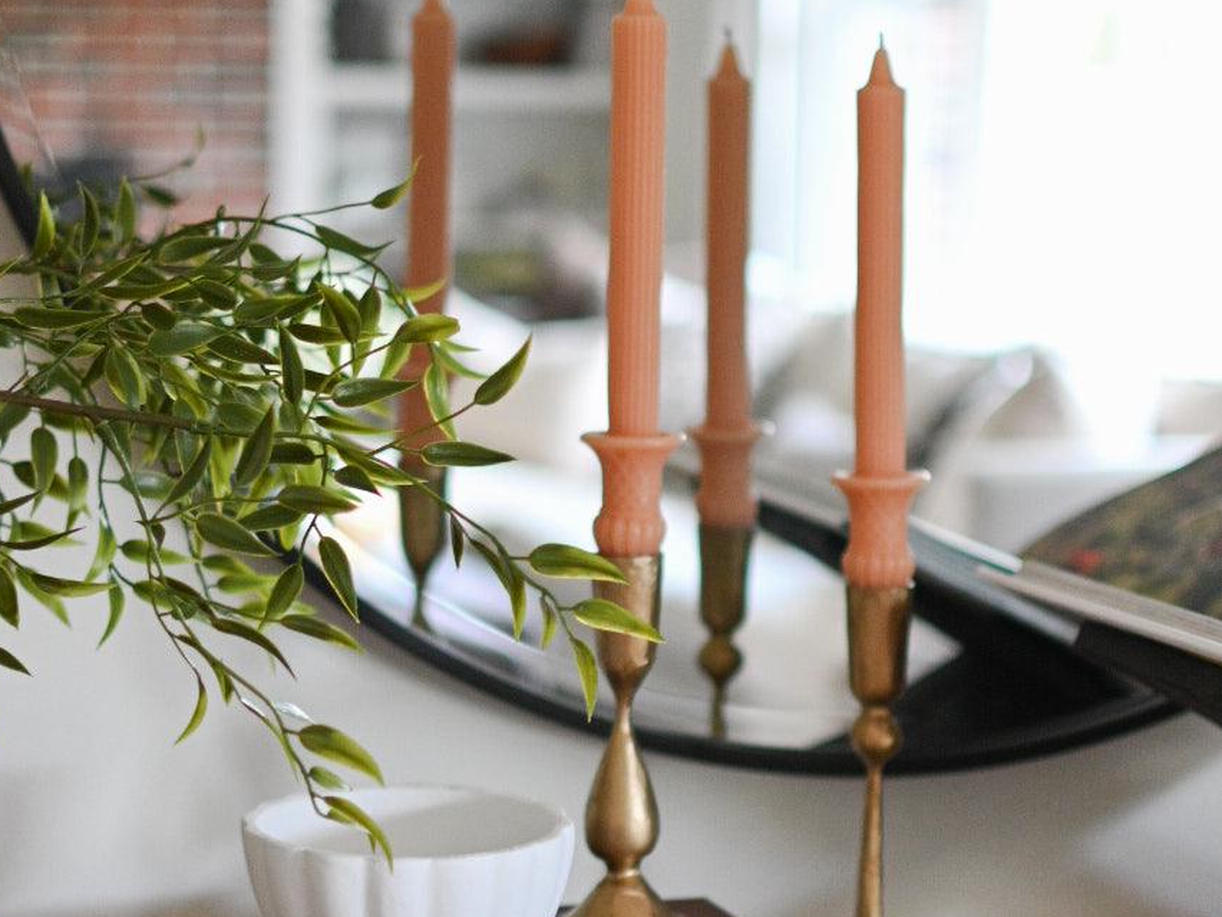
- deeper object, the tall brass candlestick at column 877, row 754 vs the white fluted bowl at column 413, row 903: tall brass candlestick
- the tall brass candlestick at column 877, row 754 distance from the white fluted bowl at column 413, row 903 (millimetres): 276
